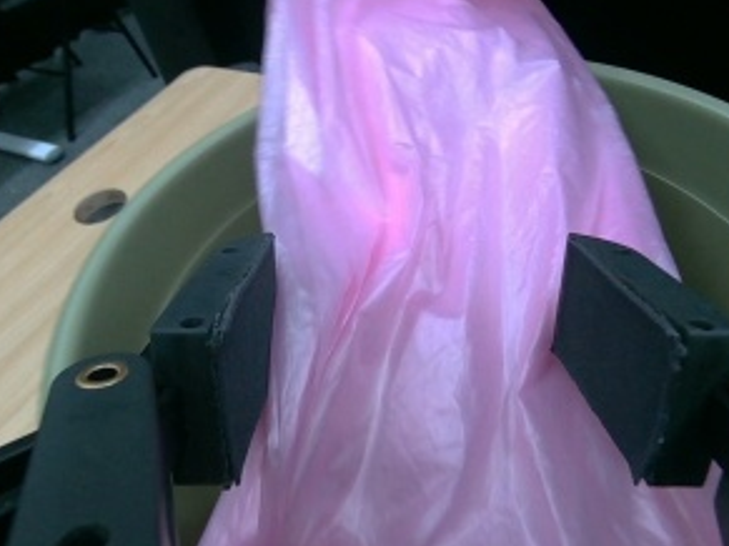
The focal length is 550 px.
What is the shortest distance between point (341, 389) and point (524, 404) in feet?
0.11

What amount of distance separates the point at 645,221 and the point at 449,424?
0.246 ft

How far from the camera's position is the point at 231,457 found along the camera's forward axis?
0.08 metres

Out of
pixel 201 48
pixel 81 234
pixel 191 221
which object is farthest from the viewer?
pixel 201 48

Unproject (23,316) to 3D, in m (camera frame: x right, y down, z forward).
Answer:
(-0.265, 0.034, 0.425)

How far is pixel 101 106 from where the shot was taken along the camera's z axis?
6.405 ft

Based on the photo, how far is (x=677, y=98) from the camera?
177mm

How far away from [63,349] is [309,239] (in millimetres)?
71

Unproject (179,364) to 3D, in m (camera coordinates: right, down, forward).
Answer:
(-0.025, 0.012, 0.074)

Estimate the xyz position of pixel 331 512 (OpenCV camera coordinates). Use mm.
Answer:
(-6, 44, 100)

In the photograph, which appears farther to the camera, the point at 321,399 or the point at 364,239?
the point at 364,239

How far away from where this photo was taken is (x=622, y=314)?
0.08 metres

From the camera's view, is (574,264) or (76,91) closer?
(574,264)

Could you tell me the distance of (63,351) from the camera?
137 mm

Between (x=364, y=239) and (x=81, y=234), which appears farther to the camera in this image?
(x=81, y=234)

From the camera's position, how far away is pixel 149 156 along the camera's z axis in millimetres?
554

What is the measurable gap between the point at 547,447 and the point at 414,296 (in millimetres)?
41

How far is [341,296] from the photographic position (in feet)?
0.38

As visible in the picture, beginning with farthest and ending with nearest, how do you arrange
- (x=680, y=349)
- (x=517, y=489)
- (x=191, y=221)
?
(x=191, y=221)
(x=517, y=489)
(x=680, y=349)

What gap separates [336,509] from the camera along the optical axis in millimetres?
100

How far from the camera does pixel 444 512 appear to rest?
3.80 inches

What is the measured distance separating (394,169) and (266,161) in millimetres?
33
